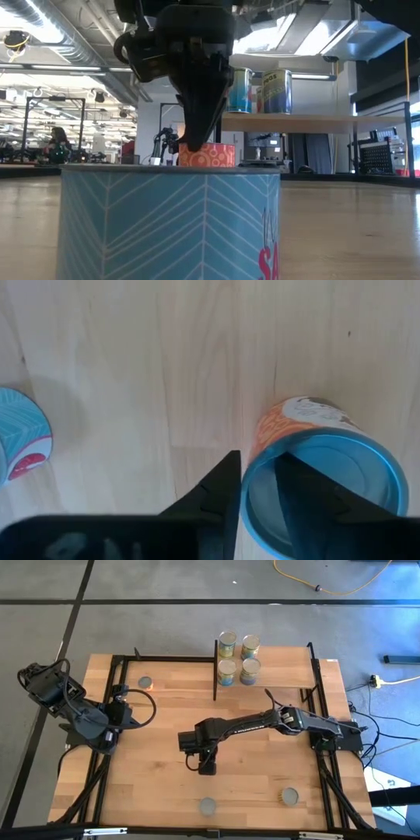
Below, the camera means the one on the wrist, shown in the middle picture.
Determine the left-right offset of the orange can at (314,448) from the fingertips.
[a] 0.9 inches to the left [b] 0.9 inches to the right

b

